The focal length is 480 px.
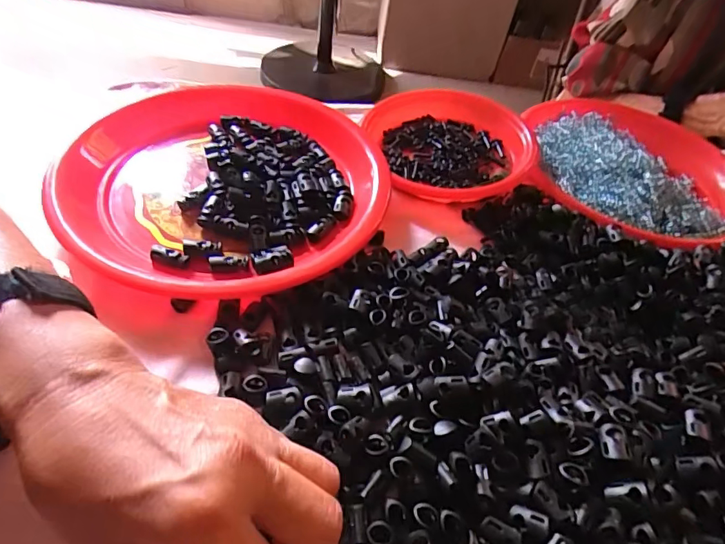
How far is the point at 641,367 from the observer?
308mm

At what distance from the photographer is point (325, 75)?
1.503m

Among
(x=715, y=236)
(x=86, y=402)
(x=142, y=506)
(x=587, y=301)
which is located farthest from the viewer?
(x=715, y=236)

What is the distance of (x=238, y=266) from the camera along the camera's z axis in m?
0.339

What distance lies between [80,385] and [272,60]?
4.929 ft

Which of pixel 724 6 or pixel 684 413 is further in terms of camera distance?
pixel 724 6

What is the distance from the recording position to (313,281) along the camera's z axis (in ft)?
1.051

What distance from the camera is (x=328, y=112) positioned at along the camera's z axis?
0.459 meters

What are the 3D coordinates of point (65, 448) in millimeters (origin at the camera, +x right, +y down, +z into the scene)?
(-111, 66, 175)

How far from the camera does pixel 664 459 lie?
26.6 cm

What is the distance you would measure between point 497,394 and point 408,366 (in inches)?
2.06

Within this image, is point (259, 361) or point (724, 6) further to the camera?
point (724, 6)

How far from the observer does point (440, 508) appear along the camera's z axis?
0.238m

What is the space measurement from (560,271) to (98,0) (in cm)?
177.8

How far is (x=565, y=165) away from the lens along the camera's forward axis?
0.444 metres

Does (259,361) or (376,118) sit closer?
(259,361)

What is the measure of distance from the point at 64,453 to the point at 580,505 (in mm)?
232

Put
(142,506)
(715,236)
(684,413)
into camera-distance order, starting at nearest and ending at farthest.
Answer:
(142,506), (684,413), (715,236)

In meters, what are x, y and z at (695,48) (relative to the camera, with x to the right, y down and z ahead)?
(0.411, -0.278, 0.599)

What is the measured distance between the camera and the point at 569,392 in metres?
0.290

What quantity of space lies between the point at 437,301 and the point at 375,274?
48 mm

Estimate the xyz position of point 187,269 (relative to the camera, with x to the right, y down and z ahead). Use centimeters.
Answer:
(-12.4, -0.2, 33.2)

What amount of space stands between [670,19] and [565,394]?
54.5 centimetres
